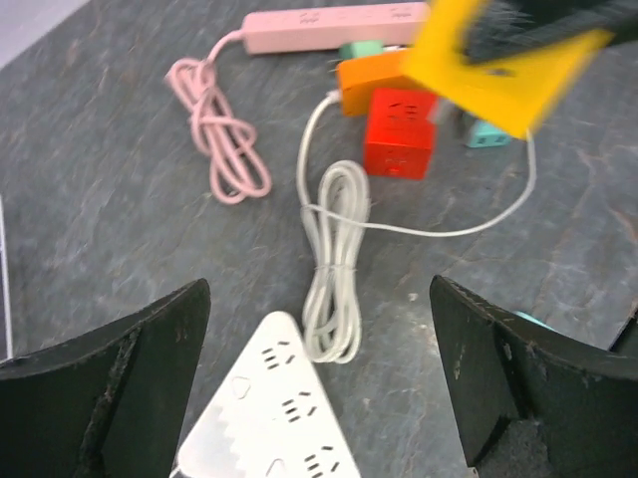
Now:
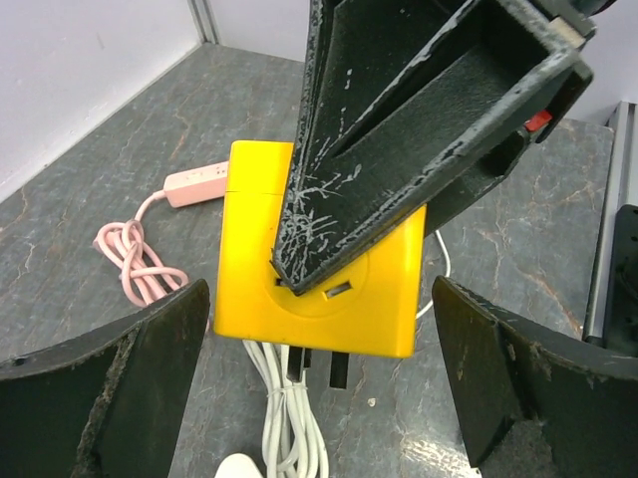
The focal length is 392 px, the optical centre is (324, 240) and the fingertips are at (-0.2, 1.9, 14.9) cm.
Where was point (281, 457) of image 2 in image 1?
[320, 323]
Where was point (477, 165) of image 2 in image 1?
out of view
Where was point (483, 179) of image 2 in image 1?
out of view
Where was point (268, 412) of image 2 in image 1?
[314, 283]
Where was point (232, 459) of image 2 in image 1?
[276, 315]
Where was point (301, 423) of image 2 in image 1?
[343, 299]
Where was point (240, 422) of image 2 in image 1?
[286, 284]
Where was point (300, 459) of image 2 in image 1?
[337, 330]
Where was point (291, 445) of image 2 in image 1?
[330, 315]
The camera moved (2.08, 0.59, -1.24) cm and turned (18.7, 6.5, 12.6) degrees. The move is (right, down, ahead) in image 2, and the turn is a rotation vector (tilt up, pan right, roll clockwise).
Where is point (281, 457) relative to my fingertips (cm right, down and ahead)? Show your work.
Match in image 1: (320, 323)
Lens distortion: small
Corrected for the turn = (320, 323) rotated by (-18.7, -6.5, -12.6) degrees = (308, 476)
Shift in x = 308 − 281 = 27 px
Pixels from centre = 308 − 324 = -16 px
Depth = (focal length × move right − pixels from centre × move ahead) ÷ shift = (392 × 2.08 − (-16) × (-1.24)) ÷ 27 = (815.36 − 19.84) ÷ 27 = 795.52 ÷ 27 = 29.5 cm
Right of the camera ≈ -3.3 cm
Down from the camera ≈ 16.6 cm
From the fingertips = (right, down, depth) − fingertips = (-3.3, 16.6, 29.5) − (-0.2, 1.9, 14.9) = (-3.1, 14.7, 14.6) cm
Would closing now pinch that exact spot? no
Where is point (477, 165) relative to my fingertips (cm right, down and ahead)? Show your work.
Match in image 1: out of view, so can't triangulate
Depth by eye ≈ 16.3 cm
Right of the camera = (x − centre x) × depth ÷ focal length = (477 − 324) × 16.3 ÷ 392 = 6.4 cm
Down from the camera = (y − centre y) × depth ÷ focal length = (165 − 240) × 16.3 ÷ 392 = -3.1 cm
From the fingertips = (right, down, depth) − fingertips = (6.4, -3.1, 16.3) − (-0.2, 1.9, 14.9) = (6.6, -5.0, 1.4) cm
Would closing now pinch that exact spot? no
